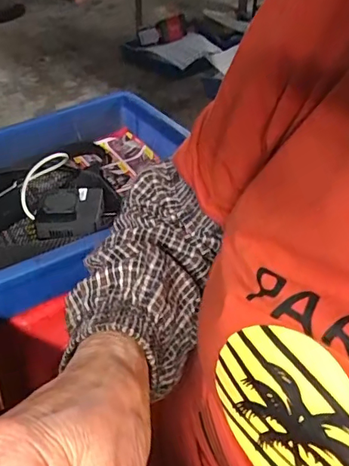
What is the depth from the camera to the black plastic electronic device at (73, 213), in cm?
58.2
